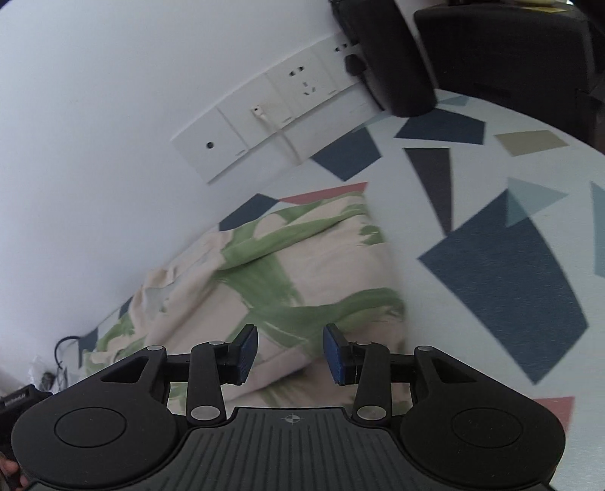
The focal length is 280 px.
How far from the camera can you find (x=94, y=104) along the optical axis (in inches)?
11.66

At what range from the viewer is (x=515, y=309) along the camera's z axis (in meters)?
0.147

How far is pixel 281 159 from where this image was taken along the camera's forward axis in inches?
16.87

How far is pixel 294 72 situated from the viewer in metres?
0.350

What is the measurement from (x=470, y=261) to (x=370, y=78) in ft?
1.123

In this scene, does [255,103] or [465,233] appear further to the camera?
[255,103]

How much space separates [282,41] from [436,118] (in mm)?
248

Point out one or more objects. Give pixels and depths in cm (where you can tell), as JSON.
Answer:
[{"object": "black chair", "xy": [503, 49]}, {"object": "socket panel", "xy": [272, 113], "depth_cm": 38.1}]

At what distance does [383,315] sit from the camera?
15.4 cm

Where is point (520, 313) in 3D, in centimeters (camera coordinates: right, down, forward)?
(16.0, 3.4, 14.2)

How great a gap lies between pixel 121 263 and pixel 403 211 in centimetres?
46.5

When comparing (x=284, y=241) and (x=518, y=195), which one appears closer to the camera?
(x=518, y=195)

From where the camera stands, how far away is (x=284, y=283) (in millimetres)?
277

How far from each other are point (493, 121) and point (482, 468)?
38.4cm

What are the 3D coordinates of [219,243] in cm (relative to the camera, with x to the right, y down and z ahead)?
(-9.3, -2.9, 38.3)

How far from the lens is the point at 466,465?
0.117 feet

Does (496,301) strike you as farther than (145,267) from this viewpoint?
No

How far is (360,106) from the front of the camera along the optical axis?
0.403 metres
